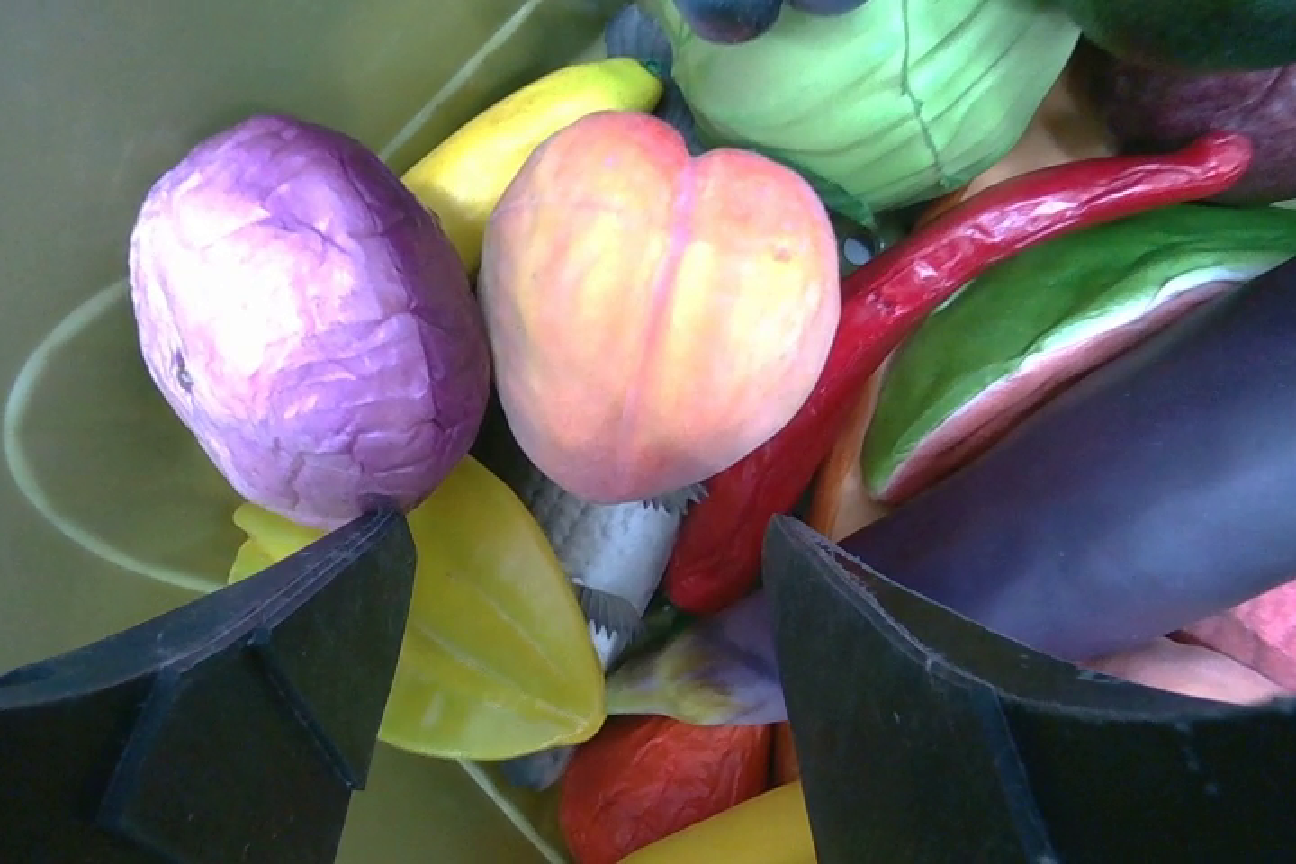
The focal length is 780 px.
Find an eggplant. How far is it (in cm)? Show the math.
Pixel: (1161, 495)
Edges: (1093, 373), (1223, 609)
Size in pixels = √((1223 − 1093)² + (609 − 373)²) = 269 px
Physical size ≈ 4.6 cm
Distance from the camera = focal length × physical size / size in pixels = 780 × 4.6 / 269 = 13.3 cm
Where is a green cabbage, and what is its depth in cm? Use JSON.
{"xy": [886, 98], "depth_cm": 14.1}
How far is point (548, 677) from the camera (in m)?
0.152
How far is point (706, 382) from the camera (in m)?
0.137
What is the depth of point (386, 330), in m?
0.124
